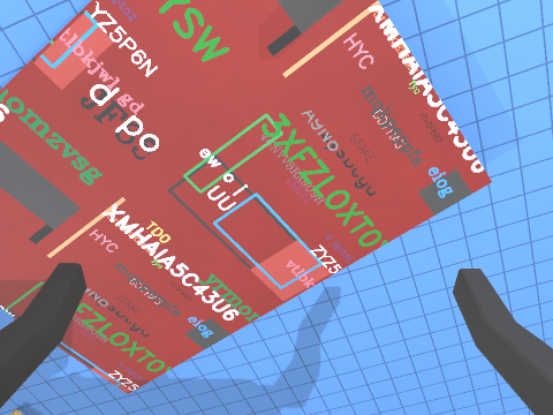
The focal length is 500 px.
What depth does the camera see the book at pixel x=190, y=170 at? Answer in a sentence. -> The book at pixel x=190, y=170 is at a depth of 17.0 cm.
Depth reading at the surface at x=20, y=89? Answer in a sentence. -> In camera coordinates, the surface at x=20, y=89 has a depth of 15.4 cm.
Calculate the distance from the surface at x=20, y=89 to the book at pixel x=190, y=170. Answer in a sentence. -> As the crow flies, the surface at x=20, y=89 to the book at pixel x=190, y=170 is 5.8 cm.
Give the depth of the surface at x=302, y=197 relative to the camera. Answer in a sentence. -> From the viewpoint of this photo, the surface at x=302, y=197 is 17.7 cm away.
